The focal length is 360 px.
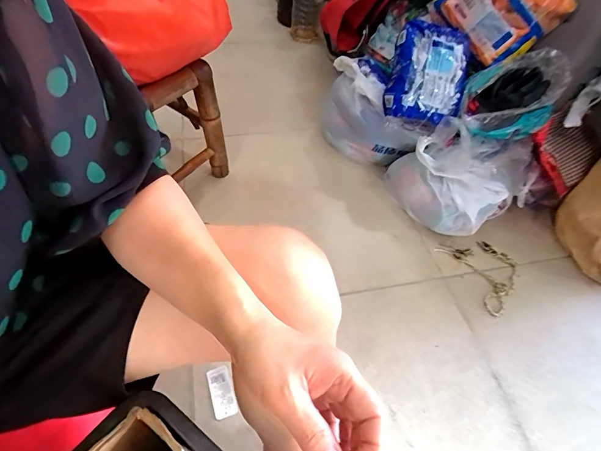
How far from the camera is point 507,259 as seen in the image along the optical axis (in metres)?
0.894

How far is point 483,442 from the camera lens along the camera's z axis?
2.128ft

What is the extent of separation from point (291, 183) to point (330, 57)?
0.680 m

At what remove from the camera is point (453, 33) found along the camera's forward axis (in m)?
0.824

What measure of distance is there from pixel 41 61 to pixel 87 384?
306 mm

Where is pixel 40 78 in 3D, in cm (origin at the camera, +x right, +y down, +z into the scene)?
(-16.0, -9.0, 22.0)

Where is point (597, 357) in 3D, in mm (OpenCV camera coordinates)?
(636, 283, 764)

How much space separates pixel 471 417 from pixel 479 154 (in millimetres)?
612

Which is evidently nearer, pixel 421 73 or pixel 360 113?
pixel 421 73

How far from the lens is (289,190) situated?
1.113 meters

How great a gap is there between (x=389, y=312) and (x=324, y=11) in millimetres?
1096

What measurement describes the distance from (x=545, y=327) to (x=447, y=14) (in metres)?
0.767

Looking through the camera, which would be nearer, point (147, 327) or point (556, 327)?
point (147, 327)

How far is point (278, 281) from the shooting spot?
1.054ft

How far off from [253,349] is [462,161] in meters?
0.792

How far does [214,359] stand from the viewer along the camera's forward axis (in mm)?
375

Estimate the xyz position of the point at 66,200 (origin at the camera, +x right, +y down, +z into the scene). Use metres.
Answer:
(-0.182, -0.019, 0.278)

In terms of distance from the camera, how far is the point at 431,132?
918 mm

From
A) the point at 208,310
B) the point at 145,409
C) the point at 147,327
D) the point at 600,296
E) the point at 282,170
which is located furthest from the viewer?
the point at 282,170

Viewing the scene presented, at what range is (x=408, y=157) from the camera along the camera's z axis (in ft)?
3.119

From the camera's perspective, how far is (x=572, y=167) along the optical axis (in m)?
0.943

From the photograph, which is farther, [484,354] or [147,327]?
[484,354]

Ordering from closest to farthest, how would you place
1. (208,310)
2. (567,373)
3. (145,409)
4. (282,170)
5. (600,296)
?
(208,310)
(145,409)
(567,373)
(600,296)
(282,170)
